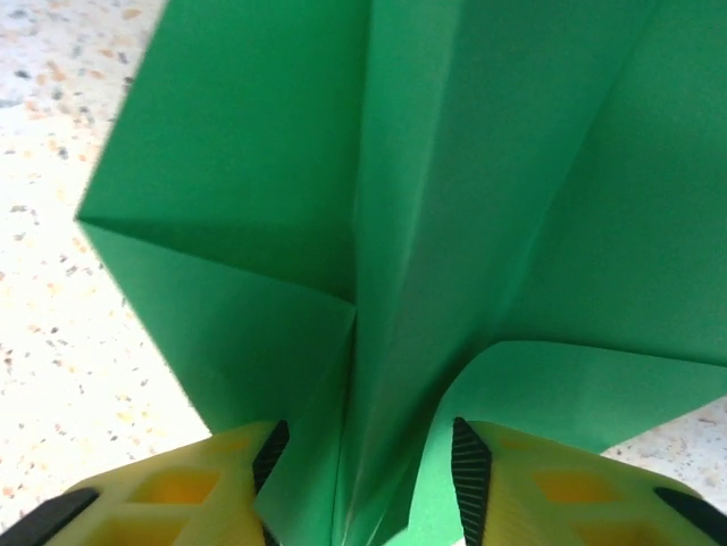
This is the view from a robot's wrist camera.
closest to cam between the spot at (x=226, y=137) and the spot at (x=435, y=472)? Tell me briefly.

The spot at (x=226, y=137), I think.

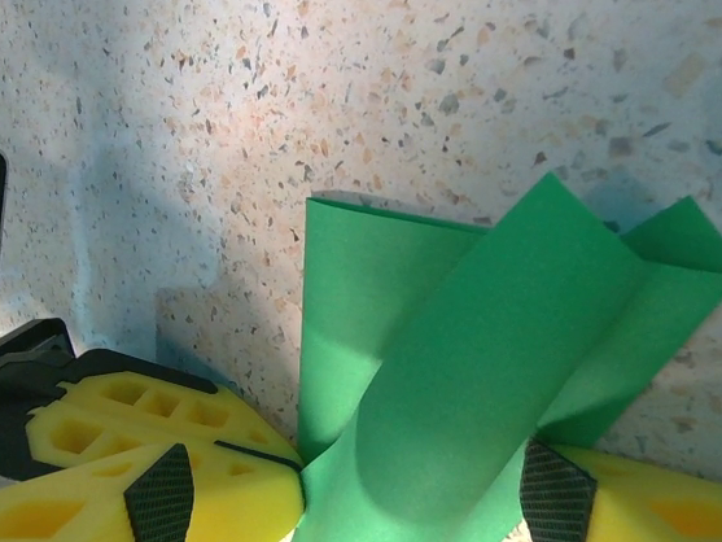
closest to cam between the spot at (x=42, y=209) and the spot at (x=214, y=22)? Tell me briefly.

The spot at (x=214, y=22), I think.

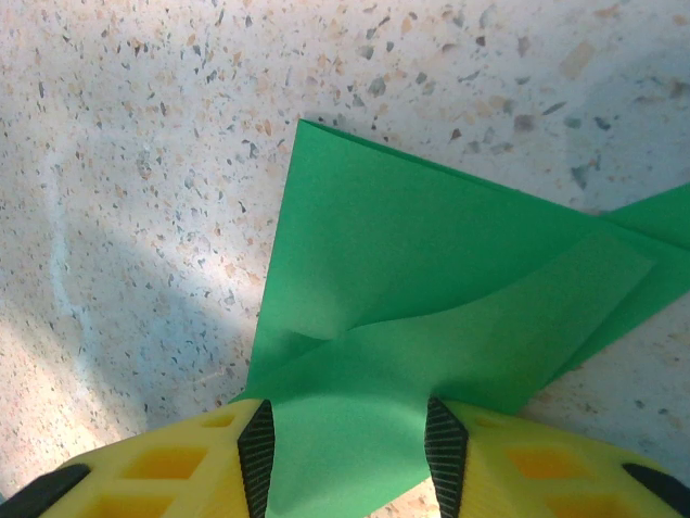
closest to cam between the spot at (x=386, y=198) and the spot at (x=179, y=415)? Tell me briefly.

The spot at (x=386, y=198), I think.

